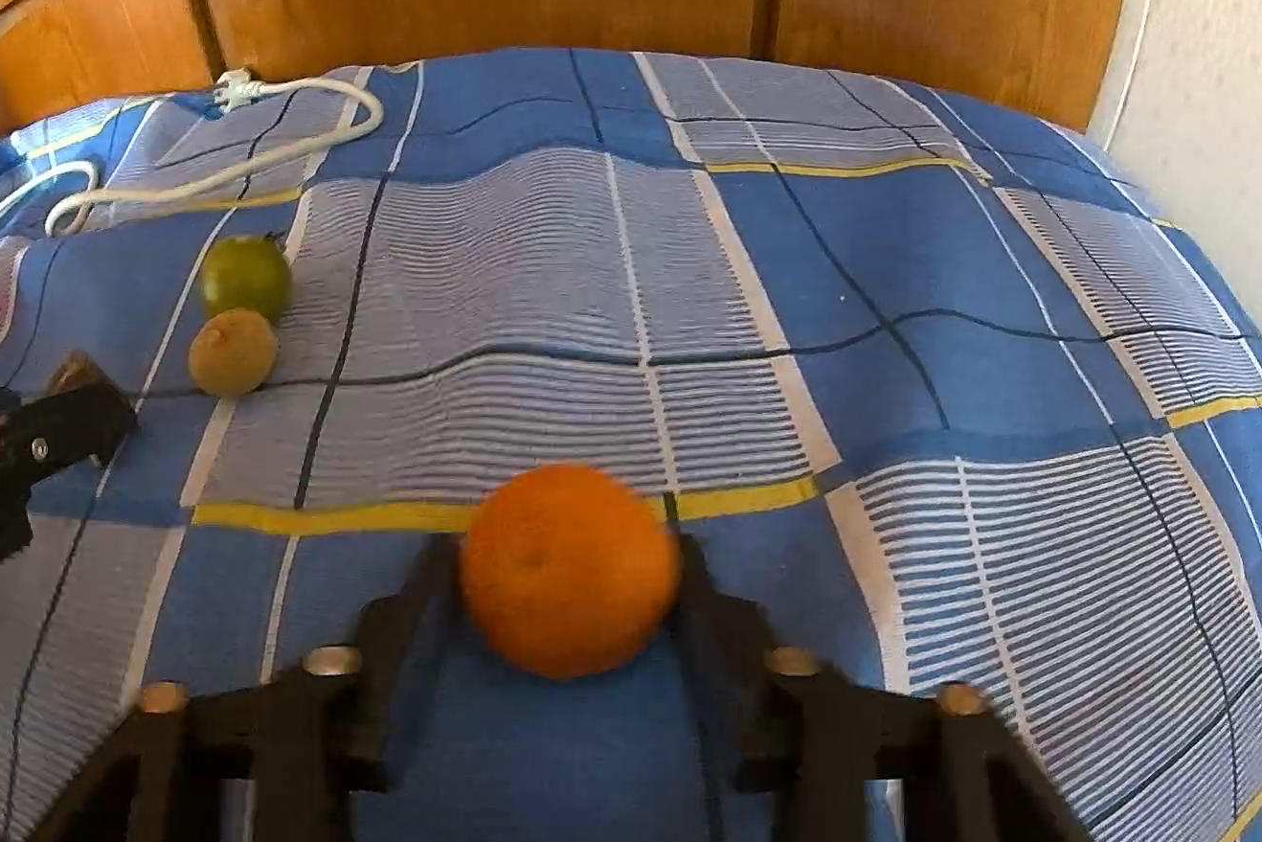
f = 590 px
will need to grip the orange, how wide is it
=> roughly 4 centimeters
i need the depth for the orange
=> roughly 9 centimeters
